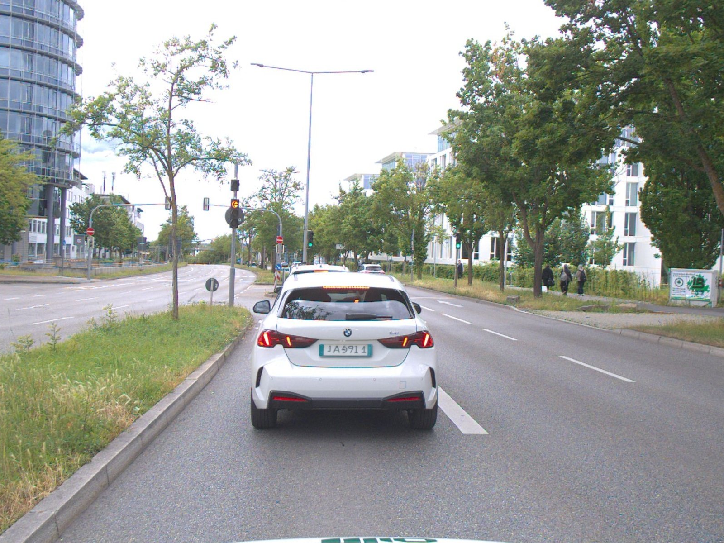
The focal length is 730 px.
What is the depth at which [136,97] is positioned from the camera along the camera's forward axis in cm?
1570

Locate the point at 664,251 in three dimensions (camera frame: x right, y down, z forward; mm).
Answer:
(13841, -887, 33814)

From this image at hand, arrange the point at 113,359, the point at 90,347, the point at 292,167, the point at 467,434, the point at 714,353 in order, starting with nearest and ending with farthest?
1. the point at 467,434
2. the point at 113,359
3. the point at 90,347
4. the point at 714,353
5. the point at 292,167

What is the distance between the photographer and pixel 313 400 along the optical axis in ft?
21.0

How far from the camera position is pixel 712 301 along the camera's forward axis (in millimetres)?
29957

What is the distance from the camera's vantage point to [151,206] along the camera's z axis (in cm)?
5717

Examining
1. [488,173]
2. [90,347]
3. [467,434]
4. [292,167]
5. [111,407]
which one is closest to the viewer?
[111,407]

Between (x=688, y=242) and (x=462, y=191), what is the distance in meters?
12.1

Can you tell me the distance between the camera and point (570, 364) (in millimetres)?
12264

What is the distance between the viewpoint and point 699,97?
55.7 feet

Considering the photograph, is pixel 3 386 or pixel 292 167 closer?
pixel 3 386

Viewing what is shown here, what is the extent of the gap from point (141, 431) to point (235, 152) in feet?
33.4

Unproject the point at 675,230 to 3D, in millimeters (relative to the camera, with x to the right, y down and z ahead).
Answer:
(14464, -1811, 34154)

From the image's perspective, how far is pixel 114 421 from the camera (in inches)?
241

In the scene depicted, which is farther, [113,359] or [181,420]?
[113,359]

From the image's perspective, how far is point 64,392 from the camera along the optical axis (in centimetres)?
625

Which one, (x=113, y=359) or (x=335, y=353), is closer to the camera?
(x=335, y=353)

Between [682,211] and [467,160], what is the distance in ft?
31.8

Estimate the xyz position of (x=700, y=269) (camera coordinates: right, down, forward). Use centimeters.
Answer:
(1384, -9, 3032)

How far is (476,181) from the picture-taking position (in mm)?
38842

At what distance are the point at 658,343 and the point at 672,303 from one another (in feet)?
53.5

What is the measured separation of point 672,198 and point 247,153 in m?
22.0

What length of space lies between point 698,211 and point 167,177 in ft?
84.4
